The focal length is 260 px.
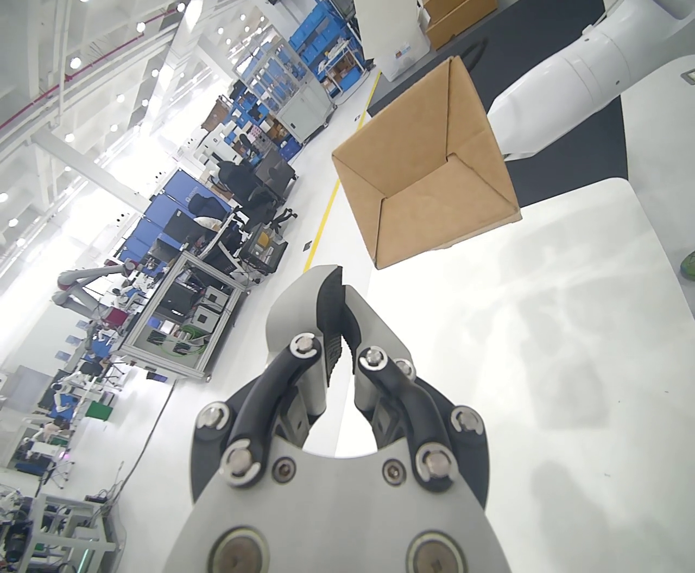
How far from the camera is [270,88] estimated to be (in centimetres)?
510.1

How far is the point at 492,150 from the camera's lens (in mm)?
115

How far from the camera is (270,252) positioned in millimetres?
3190

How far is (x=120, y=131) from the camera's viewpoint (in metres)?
5.697

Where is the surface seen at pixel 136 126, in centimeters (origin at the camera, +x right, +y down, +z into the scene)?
(-499.5, -404.2, 601.7)

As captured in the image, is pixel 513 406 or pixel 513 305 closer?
pixel 513 406

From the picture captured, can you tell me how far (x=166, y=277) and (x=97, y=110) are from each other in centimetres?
567.4

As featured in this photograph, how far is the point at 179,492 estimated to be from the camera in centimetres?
206.6

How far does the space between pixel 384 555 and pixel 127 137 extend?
8682mm

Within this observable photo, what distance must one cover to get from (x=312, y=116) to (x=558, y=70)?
603.7cm

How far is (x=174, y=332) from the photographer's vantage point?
10.124 ft

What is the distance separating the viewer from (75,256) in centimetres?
549.9

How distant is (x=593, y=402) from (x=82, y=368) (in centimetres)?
803.8

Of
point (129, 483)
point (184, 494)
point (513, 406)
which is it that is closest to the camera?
point (513, 406)

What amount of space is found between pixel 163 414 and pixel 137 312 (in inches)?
58.19

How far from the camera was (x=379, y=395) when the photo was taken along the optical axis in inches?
3.17

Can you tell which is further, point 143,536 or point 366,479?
point 143,536

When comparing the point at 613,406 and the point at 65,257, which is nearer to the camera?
the point at 613,406

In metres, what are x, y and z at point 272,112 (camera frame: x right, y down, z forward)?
(-1.413, -3.760, 5.356)

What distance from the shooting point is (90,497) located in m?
2.966

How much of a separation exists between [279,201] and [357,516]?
4.681 m

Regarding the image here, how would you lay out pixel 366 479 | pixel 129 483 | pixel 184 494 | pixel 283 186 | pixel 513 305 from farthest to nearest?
pixel 283 186, pixel 129 483, pixel 184 494, pixel 513 305, pixel 366 479

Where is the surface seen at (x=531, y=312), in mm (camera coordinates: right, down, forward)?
(340, 40, 446)
